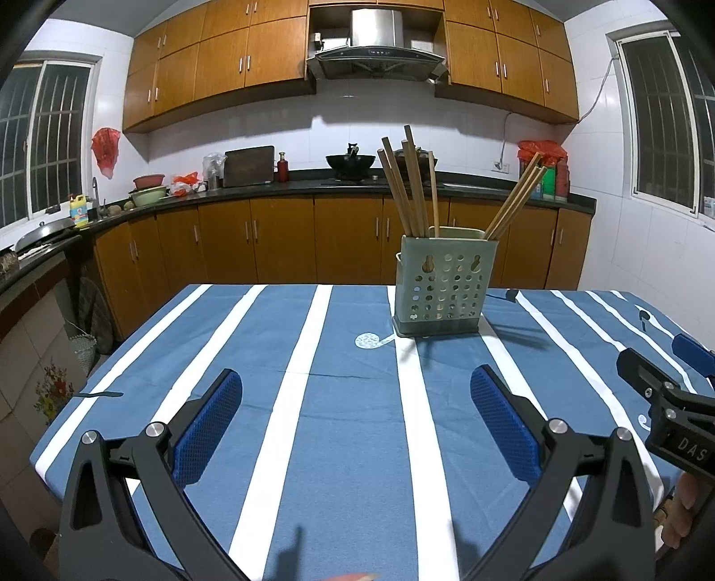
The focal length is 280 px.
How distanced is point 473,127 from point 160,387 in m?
2.26

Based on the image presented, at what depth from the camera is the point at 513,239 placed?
1479 mm

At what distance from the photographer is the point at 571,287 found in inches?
62.91

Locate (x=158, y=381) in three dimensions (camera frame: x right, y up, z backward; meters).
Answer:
(-0.242, -0.112, -0.260)

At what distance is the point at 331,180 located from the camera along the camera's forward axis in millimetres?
1708

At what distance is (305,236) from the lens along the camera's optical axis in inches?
59.35

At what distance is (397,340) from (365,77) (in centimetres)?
197.6

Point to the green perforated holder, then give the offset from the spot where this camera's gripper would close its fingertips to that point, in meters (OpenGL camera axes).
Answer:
(445, 286), offset (0.116, 0.039, -0.217)

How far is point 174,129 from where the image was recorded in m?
1.69

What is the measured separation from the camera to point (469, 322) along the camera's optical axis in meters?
0.38

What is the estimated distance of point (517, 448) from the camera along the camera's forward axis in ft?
0.22

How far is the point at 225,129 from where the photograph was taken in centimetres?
172.2

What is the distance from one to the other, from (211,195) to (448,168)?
1.66m

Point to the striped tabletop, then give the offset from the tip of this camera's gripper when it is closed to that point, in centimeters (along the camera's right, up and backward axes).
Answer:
(340, 402), offset (-1.6, -8.0, -13.4)

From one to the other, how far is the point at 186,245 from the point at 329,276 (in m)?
0.97

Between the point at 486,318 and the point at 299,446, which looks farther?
the point at 486,318

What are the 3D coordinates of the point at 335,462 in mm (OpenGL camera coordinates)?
(-18, -144, -198)

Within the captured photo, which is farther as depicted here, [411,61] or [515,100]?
[515,100]

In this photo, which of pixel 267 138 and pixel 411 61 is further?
pixel 267 138
